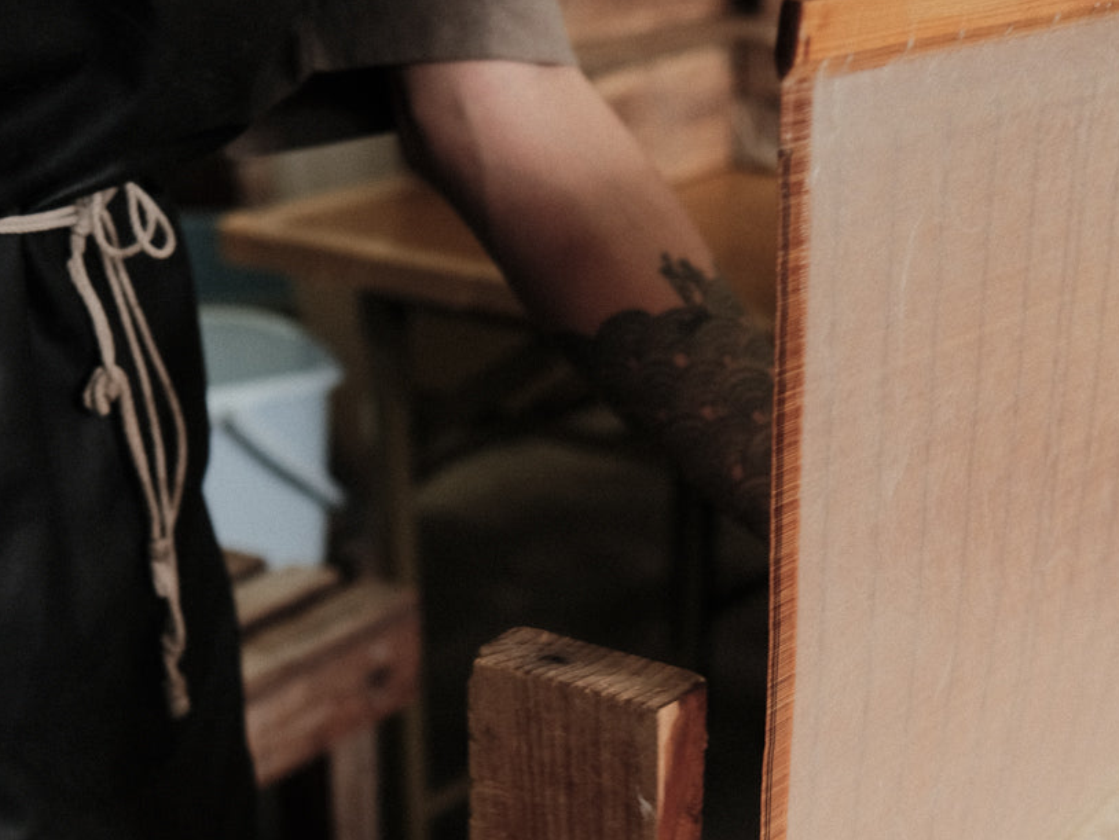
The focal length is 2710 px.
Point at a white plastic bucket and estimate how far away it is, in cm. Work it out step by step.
Position in the image: (268, 435)
Opposite edges: (253, 308), (283, 562)
Span in the image = √((283 - 253)² + (562 - 308)²) = 256 px
Physical span ≈ 23.5 cm
Distance = focal length × physical span / span in the image = 2710 × 23.5 / 256 = 248.8 cm
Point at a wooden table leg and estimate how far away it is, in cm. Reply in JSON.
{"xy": [400, 568], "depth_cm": 262.6}
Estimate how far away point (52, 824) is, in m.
1.256
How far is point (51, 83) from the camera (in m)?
1.179
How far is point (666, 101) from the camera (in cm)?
280.0
